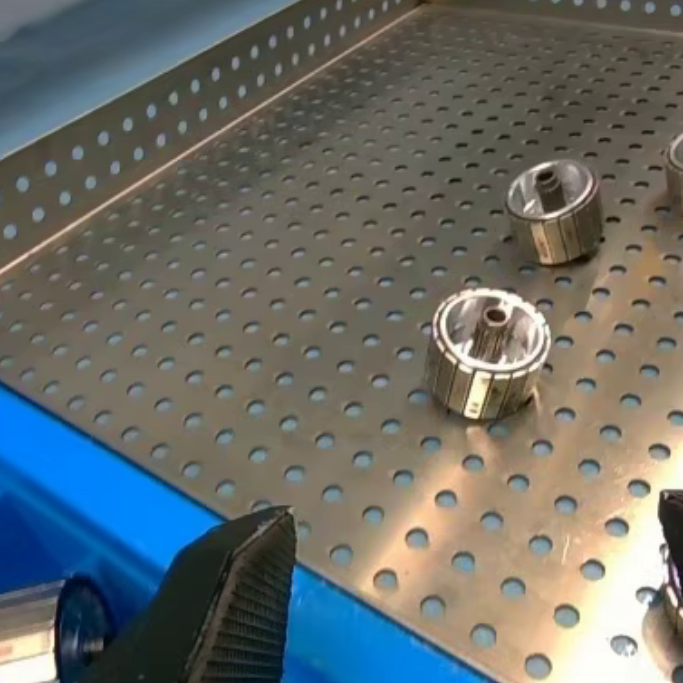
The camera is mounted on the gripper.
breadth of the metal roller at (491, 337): 42 mm.
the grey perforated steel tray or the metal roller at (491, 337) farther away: The grey perforated steel tray.
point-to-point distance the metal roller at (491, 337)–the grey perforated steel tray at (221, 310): 150 mm.
